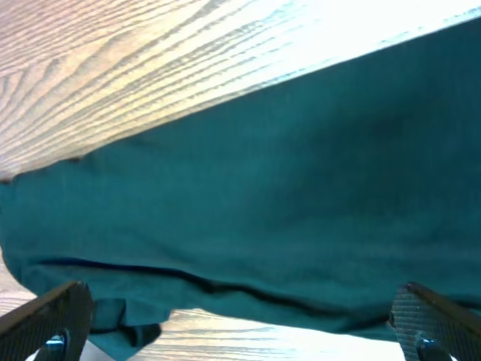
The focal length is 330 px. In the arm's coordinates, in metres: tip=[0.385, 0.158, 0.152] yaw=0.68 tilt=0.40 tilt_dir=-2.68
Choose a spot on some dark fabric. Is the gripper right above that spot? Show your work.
Dark fabric: at (366, 179)
Going straight down, the gripper lands at: (328, 159)
Offset right in the image ~ 0.028 m
Offset up in the image ~ -0.012 m
Image right, in the arm's axes = (cos(yaw), sin(yaw)) = (cos(0.68), sin(0.68)) = (0.778, 0.629)
Image up, in the arm's axes = (-sin(yaw), cos(yaw)) = (-0.629, 0.778)
Move = offset right * image right + offset up * image up = 0.028 * (0.778, 0.629) + (-0.012) * (-0.629, 0.778) = (0.029, 0.008) m
Target = tip + move = (0.385, 0.158) + (0.029, 0.008) = (0.414, 0.166) m
Distance to move = sqrt(0.029**2 + 0.008**2) = 0.030 m
Lined up (within 0.02 m)? 0.030 >= 0.02, so no
